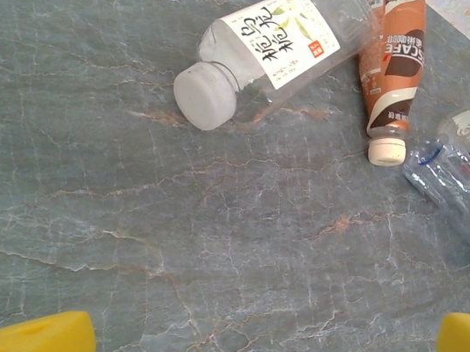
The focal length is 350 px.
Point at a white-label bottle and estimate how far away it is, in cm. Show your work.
Location: (265, 55)
Opposite edges: (242, 10), (298, 91)
Apparent size = √((298 - 242)² + (91 - 10)²) = 98 px
Actual size ≈ 6.5 cm
Depth = focal length × actual size / apparent size = 350 × 6.5 / 98 = 23.2 cm
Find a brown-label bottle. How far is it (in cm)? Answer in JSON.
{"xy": [392, 67], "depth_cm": 30.5}
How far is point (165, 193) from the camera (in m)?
0.223
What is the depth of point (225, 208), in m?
0.242
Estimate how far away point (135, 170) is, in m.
0.216
